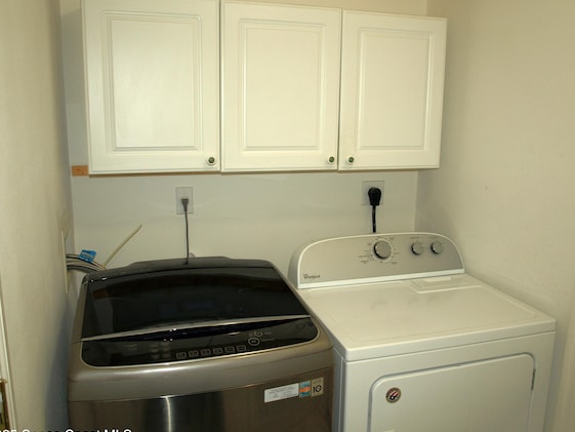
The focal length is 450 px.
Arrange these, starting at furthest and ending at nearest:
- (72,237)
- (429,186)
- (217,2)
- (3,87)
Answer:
1. (429,186)
2. (72,237)
3. (217,2)
4. (3,87)

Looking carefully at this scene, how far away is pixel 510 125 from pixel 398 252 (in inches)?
25.3

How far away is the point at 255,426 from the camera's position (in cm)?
113

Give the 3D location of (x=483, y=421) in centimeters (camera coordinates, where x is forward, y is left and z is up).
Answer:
(144, -64, -67)

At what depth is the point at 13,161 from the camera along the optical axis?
0.95m

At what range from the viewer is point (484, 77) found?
5.65 ft

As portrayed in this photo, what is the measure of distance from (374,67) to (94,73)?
978mm

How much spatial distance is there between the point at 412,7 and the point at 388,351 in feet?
5.15

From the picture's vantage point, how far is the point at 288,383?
3.75 feet

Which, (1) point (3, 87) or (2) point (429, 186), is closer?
(1) point (3, 87)

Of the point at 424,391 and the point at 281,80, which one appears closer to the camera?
the point at 424,391

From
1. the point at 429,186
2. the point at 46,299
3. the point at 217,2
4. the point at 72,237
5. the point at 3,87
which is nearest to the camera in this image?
the point at 3,87

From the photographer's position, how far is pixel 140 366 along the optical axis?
1048 mm

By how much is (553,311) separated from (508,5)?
1.09 m

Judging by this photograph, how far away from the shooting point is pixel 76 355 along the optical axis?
3.52ft

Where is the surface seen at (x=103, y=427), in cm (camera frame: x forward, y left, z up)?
(103, 42, -48)

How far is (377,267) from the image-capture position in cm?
179

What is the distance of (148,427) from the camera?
1055mm

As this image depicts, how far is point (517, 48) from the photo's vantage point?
1568 mm

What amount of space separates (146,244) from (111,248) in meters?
0.14

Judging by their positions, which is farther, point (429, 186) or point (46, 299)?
point (429, 186)

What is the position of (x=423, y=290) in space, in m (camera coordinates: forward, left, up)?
(1.71, -0.53, -0.29)

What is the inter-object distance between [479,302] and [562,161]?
0.55 meters
